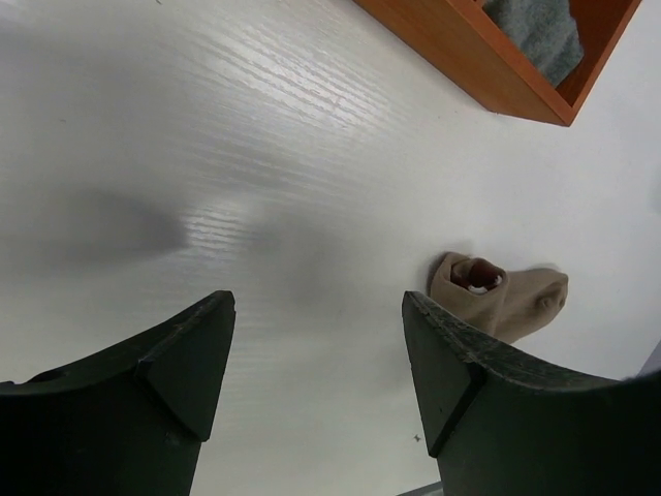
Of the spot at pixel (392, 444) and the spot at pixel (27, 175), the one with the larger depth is the spot at pixel (392, 444).
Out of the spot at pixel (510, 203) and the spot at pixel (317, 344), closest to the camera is the spot at pixel (317, 344).
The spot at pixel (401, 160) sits 207 millimetres from the camera.
